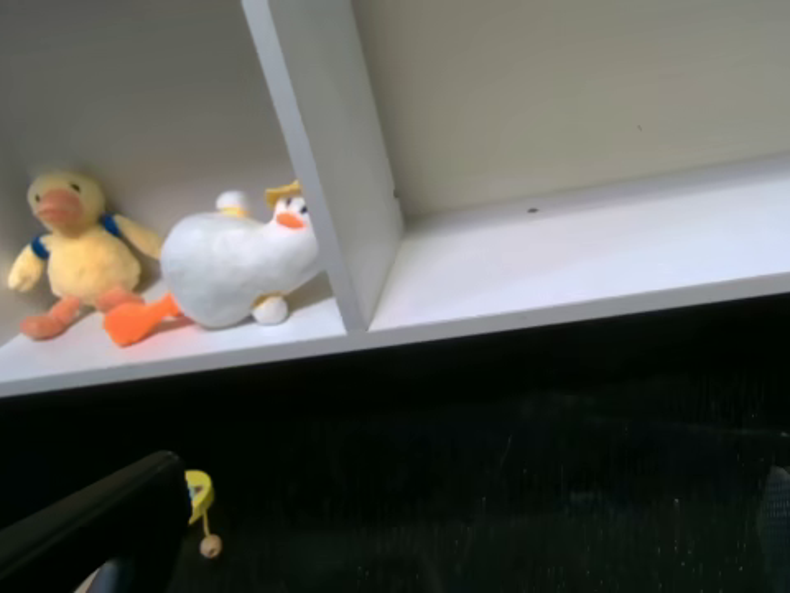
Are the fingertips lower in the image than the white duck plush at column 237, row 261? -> Yes.
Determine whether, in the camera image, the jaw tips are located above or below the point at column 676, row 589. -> In the camera image, the jaw tips are above the point at column 676, row 589.
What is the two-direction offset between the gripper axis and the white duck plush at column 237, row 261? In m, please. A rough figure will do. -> It's 0.14 meters to the left and 0.06 meters down.
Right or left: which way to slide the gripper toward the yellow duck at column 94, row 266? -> The answer is left.
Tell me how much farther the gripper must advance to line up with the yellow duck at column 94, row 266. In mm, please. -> Roughly 317 millimeters ahead of the tips.
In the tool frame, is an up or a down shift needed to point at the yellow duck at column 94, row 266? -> In the gripper frame, the vertical direction toward the yellow duck at column 94, row 266 is down.
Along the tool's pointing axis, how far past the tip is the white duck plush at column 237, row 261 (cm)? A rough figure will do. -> 24 centimeters more.
